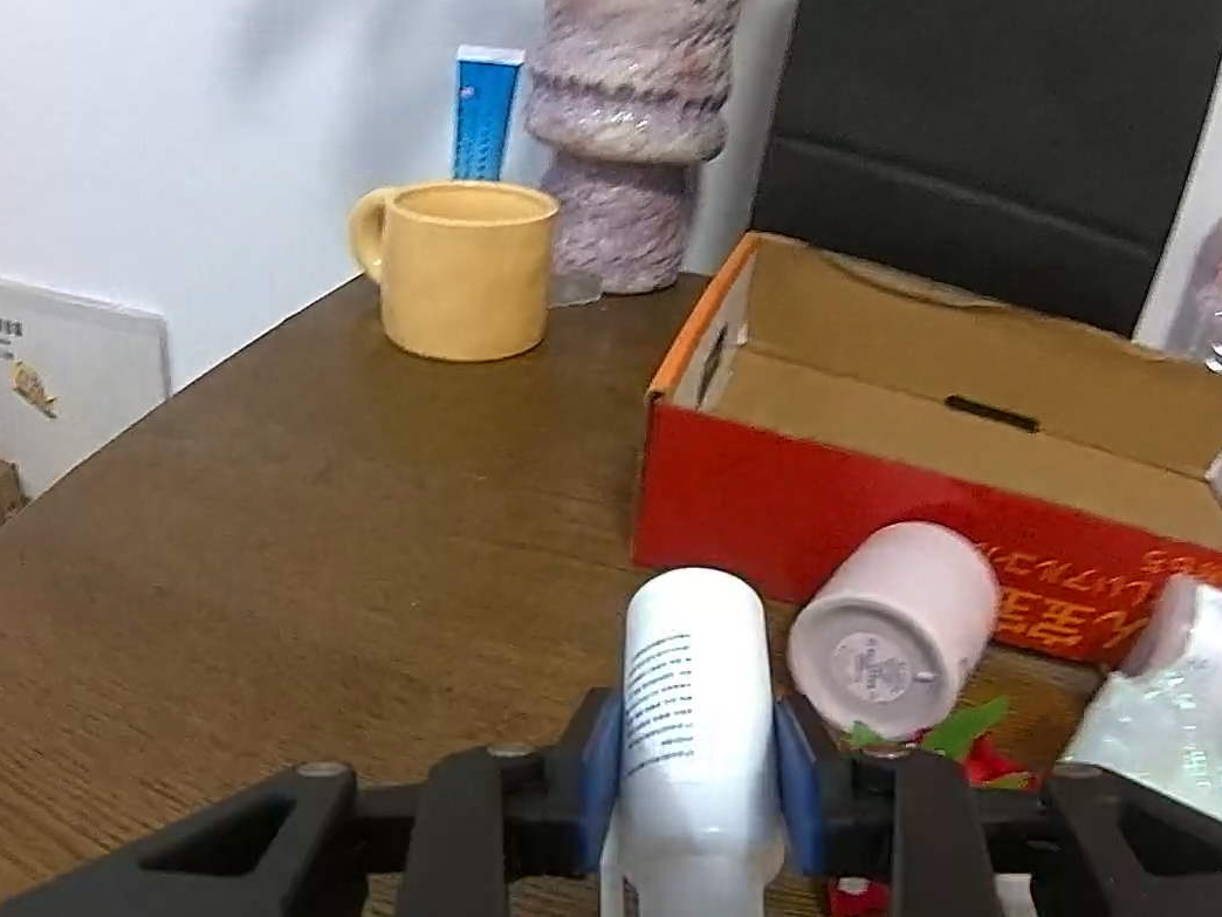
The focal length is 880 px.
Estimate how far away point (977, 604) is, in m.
0.266
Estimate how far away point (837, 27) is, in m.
0.449
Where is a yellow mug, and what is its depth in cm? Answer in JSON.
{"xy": [459, 258], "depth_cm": 41.9}
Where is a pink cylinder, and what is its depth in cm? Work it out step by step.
Location: (887, 643)
Edges: (834, 575), (962, 686)
Size in the image = √((962 - 834)² + (686 - 575)²) = 169 px
Real size ≈ 5.1 cm
Depth = focal length · real size / size in the image = 880 · 5.1 / 169 = 26.6 cm
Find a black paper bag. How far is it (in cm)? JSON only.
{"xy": [999, 83], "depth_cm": 44.6}
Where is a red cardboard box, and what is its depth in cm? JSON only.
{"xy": [829, 401], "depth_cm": 48.1}
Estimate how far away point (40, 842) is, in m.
0.174
